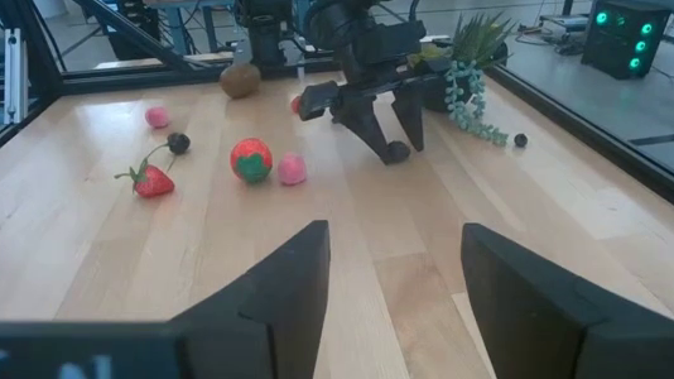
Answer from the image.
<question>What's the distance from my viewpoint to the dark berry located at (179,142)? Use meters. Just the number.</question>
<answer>0.471</answer>
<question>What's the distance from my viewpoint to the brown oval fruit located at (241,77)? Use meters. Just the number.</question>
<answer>0.611</answer>
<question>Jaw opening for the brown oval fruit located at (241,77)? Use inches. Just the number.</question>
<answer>2.2</answer>
